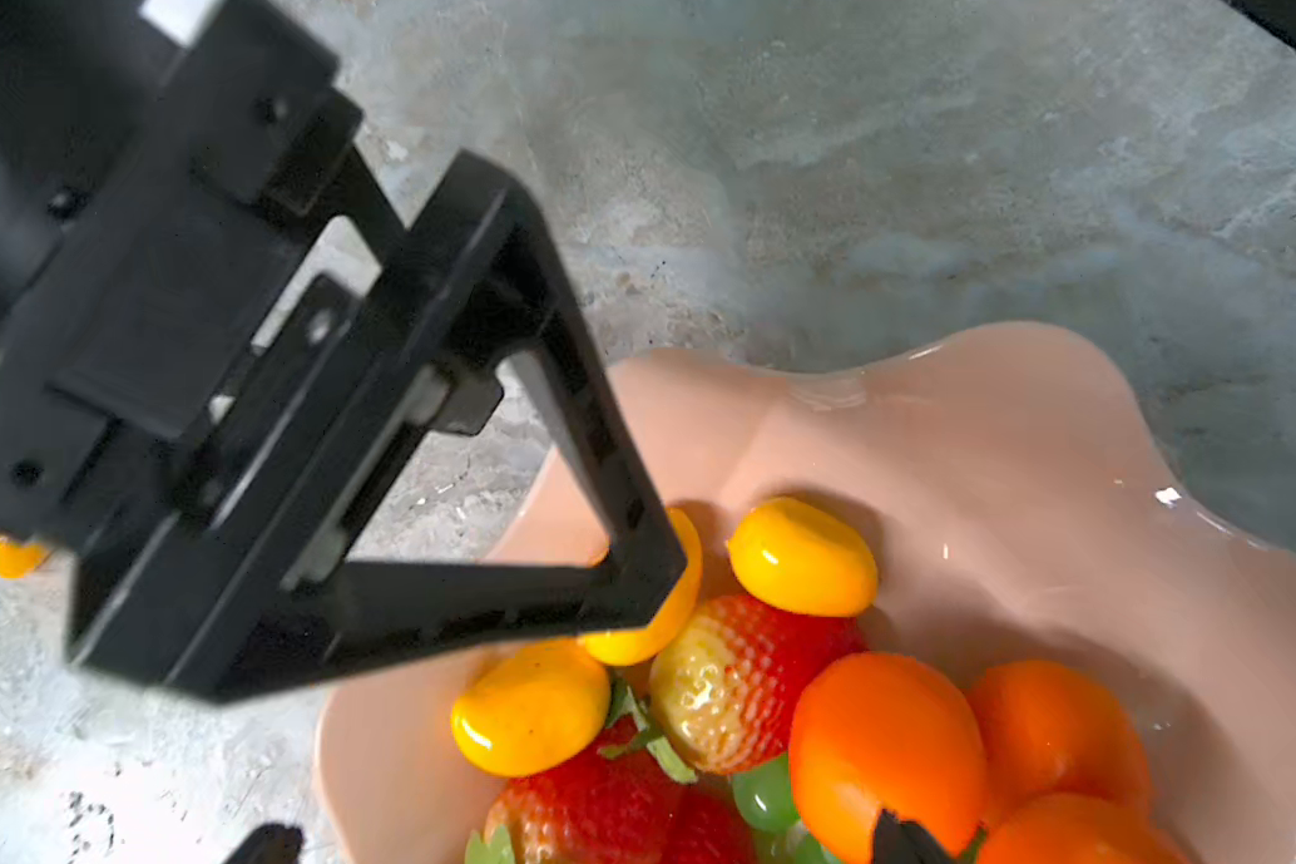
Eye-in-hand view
Prompt: After a horizontal flip of the image, would the small yellow-orange oval fruit at x=533, y=707 sit on the left side of the little yellow fruit at x=800, y=562?
Response: no

Prompt: A cursor meant for the small yellow-orange oval fruit at x=533, y=707 was placed on the little yellow fruit at x=800, y=562 by mistake. Which direction, as seen in this photo, corrects it: left or right?
Response: left

Prompt: If objects were handed over in order from the top of the image to the bottom, which of the little yellow fruit at x=800, y=562 or the small yellow-orange oval fruit at x=533, y=707 would be handed over first?
Response: the little yellow fruit

